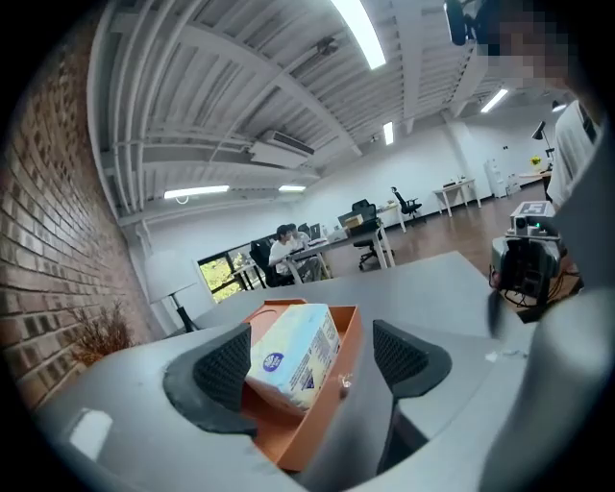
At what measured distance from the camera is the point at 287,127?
2.279 metres

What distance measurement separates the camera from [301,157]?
3.092m

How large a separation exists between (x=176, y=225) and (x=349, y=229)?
12.988ft

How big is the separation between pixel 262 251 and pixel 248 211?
2714mm

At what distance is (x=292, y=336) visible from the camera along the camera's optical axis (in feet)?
0.572

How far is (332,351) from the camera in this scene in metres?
0.182

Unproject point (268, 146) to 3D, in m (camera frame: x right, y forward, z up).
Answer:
(-0.764, 2.315, 1.866)

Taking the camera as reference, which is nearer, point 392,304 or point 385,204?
point 392,304

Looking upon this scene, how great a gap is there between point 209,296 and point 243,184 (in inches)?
120.15

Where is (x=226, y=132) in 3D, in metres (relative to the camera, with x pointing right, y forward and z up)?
(-1.326, 1.751, 1.829)

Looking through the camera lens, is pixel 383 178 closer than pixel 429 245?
No

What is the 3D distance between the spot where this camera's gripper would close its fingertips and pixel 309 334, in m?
0.082

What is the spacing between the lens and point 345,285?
498 mm

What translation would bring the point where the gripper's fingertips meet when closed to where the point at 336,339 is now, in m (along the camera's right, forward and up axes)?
(0.034, 0.093, -0.092)

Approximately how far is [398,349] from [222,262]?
14.525 feet

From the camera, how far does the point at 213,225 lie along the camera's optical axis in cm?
358.2

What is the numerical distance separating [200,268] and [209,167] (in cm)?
240.9

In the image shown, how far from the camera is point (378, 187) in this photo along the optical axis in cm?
400.8

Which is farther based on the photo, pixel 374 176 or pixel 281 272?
pixel 374 176

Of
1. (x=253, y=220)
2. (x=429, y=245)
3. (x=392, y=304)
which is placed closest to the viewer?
(x=392, y=304)

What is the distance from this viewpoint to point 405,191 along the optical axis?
365.8 centimetres

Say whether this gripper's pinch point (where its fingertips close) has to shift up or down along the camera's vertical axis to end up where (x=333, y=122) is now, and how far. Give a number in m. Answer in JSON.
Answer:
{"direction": "up", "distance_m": 2.437}

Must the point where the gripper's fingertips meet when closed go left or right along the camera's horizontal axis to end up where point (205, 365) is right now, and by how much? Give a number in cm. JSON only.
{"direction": "left", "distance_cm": 6.0}

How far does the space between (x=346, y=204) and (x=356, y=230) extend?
365.7 centimetres

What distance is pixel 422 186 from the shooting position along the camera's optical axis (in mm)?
3372

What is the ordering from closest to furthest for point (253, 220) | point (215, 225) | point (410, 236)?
1. point (410, 236)
2. point (215, 225)
3. point (253, 220)

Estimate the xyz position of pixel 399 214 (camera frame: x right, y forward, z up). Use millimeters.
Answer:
(2448, 3559, 887)
